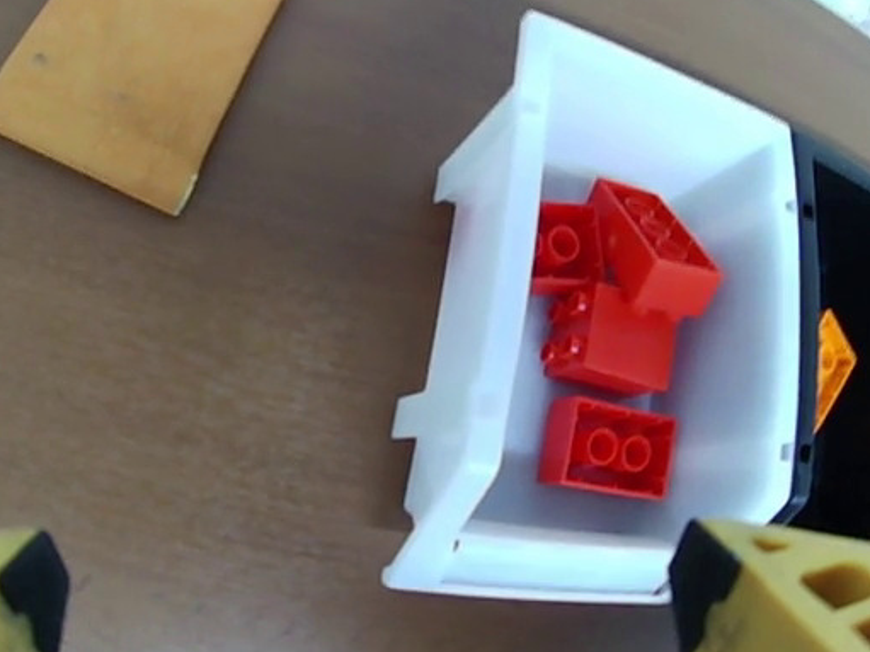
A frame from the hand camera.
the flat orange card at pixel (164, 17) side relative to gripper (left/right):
left
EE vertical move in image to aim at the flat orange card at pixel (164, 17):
up
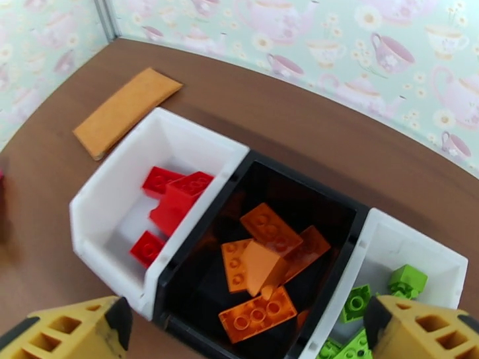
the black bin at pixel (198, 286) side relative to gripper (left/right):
left
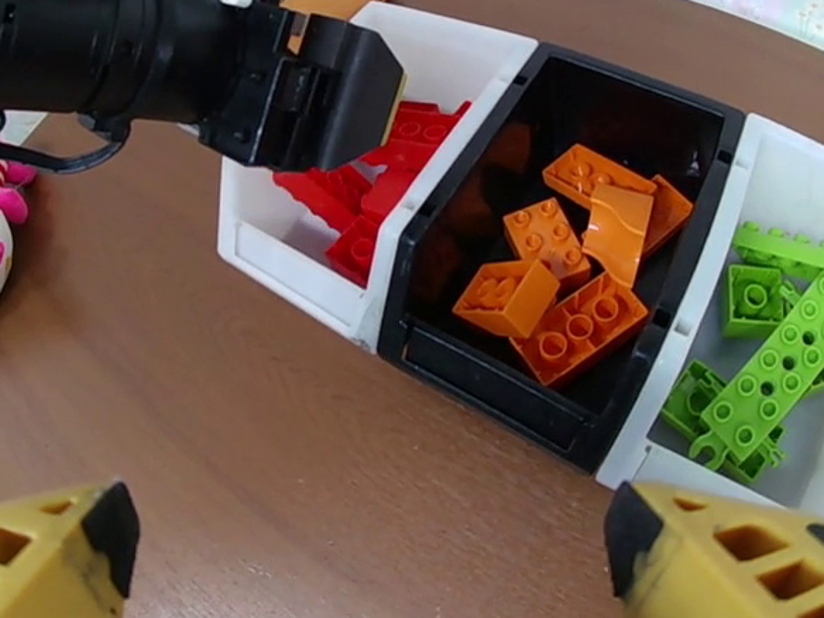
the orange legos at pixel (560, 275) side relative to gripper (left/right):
right
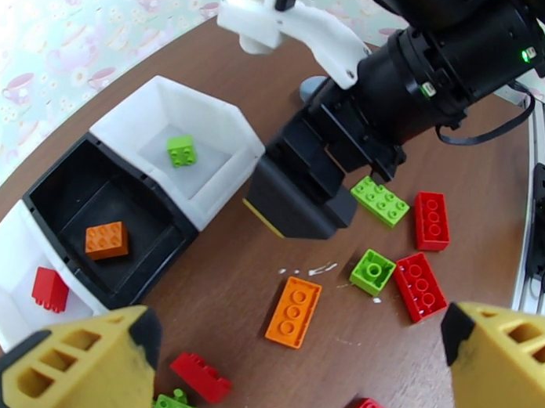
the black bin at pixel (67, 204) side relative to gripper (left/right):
left
